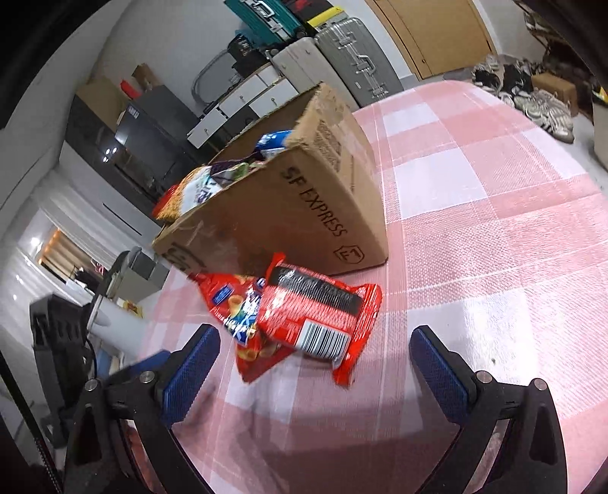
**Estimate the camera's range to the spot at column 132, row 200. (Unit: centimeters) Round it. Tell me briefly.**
Depth: 226 cm.

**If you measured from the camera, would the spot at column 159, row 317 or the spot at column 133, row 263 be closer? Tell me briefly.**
That would be the spot at column 159, row 317.

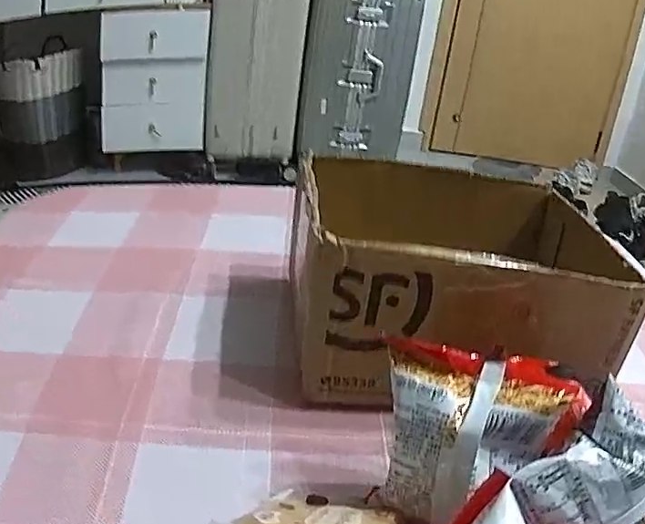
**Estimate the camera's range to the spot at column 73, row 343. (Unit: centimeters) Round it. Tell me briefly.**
Depth: 38 cm.

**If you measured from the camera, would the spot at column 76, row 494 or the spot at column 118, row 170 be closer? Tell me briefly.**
That would be the spot at column 76, row 494.

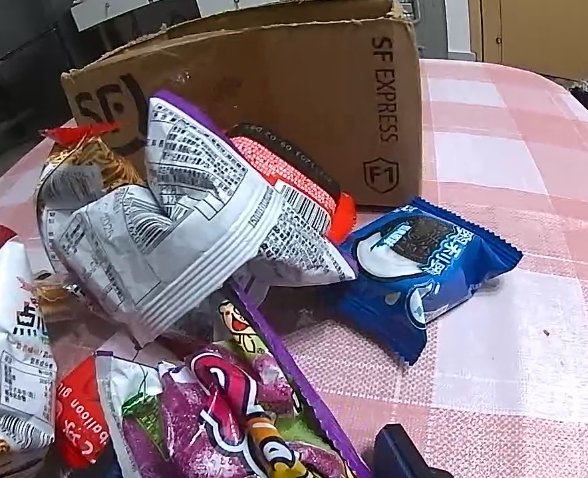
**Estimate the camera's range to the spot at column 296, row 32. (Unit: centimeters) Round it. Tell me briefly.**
Depth: 15 cm.

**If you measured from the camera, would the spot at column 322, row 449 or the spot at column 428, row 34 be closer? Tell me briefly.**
That would be the spot at column 322, row 449.

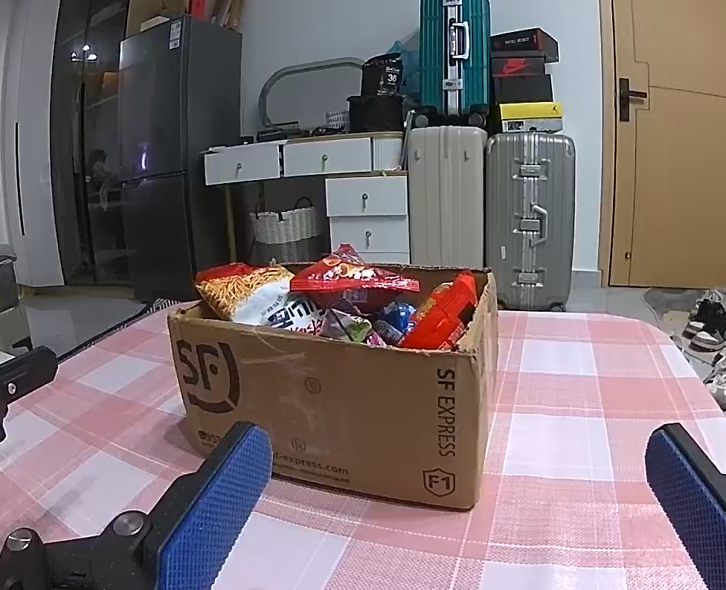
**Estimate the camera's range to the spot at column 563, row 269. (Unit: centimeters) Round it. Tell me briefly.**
Depth: 173 cm.

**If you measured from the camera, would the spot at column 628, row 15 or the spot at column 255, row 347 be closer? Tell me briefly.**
That would be the spot at column 255, row 347.

